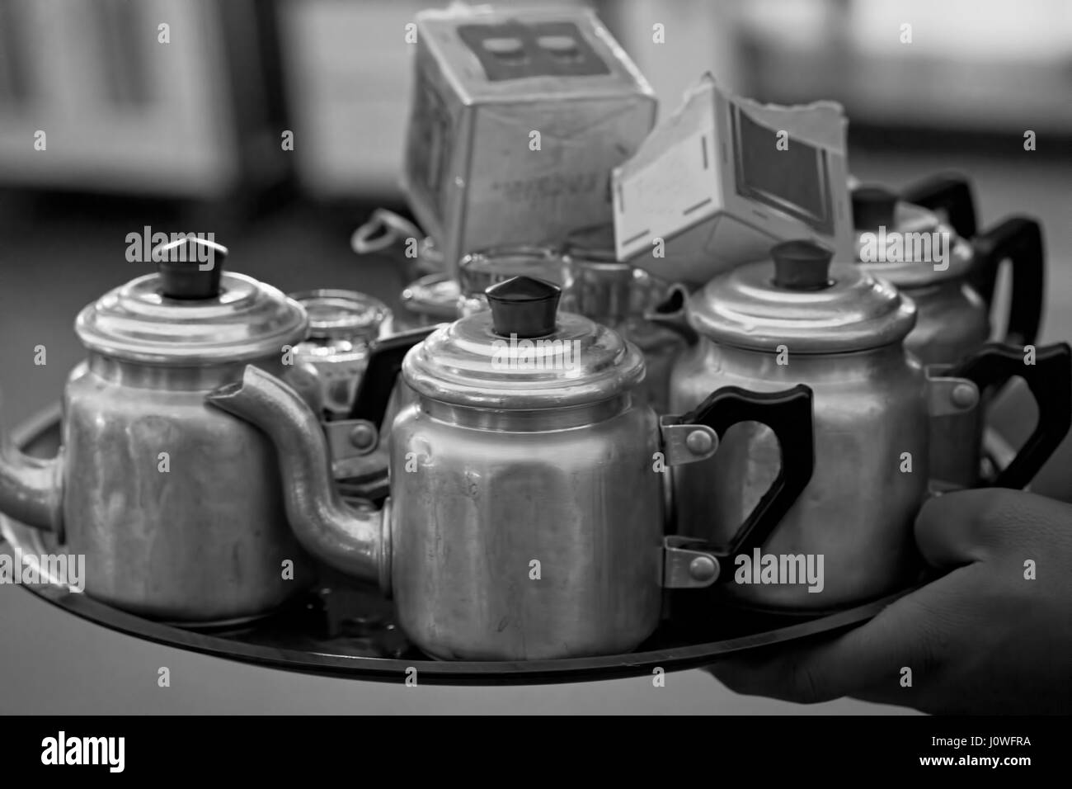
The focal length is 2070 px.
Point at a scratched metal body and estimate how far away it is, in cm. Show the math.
Location: (524, 523)
Edge pixels: (393, 523), (661, 538)
Apparent size = √((661 - 393)² + (538 - 523)²) = 268 px
Real size ≈ 9.3 cm
Distance = focal length · real size / apparent size = 2070 · 9.3 / 268 = 71.8 cm
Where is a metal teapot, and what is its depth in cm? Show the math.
Location: (521, 483)
Edge pixels: (285, 483), (804, 483)
Apparent size = 804 - 285 = 519 px
Real size ≈ 18.0 cm
Distance = focal length · real size / apparent size = 2070 · 18.0 / 519 = 71.8 cm
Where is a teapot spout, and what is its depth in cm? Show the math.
Location: (311, 479)
Edge pixels: (245, 371), (384, 591)
Apparent size = √((384 - 245)² + (591 - 371)²) = 260 px
Real size ≈ 9.4 cm
Distance = focal length · real size / apparent size = 2070 · 9.4 / 260 = 74.8 cm
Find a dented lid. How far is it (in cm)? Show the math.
Location: (191, 313)
Edge pixels: (79, 314), (304, 310)
Apparent size = √((304 - 79)² + (314 - 310)²) = 225 px
Real size ≈ 8.2 cm
Distance = focal length · real size / apparent size = 2070 · 8.2 / 225 = 75.4 cm
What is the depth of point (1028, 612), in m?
0.740
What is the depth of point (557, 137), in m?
0.862
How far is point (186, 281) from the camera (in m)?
0.757
